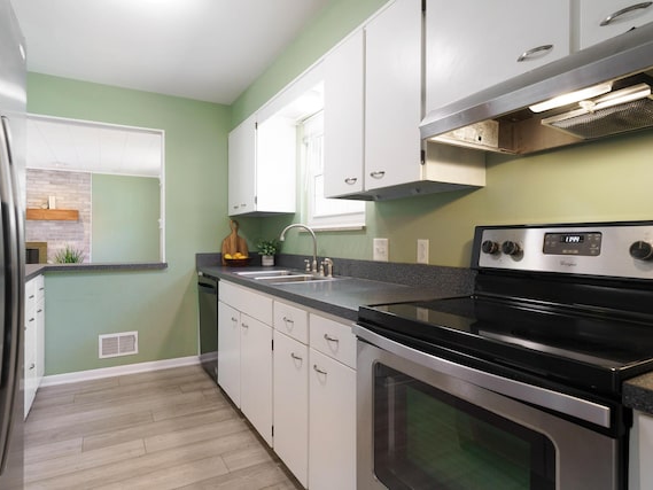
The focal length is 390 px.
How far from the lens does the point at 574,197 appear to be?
1232 mm

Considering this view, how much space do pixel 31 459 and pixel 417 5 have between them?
2.79 meters

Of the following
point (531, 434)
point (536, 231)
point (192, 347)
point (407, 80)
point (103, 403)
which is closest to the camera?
point (531, 434)

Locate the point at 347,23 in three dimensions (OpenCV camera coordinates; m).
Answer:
(0.11, -1.21, 2.13)

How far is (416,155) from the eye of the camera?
56.8 inches

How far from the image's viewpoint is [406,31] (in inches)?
58.4

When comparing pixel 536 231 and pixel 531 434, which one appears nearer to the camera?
pixel 531 434

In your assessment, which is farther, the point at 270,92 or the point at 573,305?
the point at 270,92

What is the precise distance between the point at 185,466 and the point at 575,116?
221 cm

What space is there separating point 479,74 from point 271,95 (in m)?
2.04

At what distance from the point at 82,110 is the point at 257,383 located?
2671mm

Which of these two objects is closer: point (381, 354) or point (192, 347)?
point (381, 354)

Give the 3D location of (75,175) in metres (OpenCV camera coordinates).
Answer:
(-4.47, -1.24, 6.87)

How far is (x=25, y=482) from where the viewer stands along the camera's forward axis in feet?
5.94

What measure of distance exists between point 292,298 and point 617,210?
1.19 meters

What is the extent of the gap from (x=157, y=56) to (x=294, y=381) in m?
2.48

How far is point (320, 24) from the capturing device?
2.35 meters

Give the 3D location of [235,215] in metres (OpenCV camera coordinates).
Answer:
(-0.84, -0.27, 3.57)

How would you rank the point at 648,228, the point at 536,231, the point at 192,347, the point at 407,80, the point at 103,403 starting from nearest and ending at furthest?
the point at 648,228
the point at 536,231
the point at 407,80
the point at 103,403
the point at 192,347

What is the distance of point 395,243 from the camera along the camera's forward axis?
2014mm

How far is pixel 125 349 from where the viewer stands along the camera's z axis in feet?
10.9

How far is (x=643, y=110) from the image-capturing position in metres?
0.99

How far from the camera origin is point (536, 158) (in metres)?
1.35
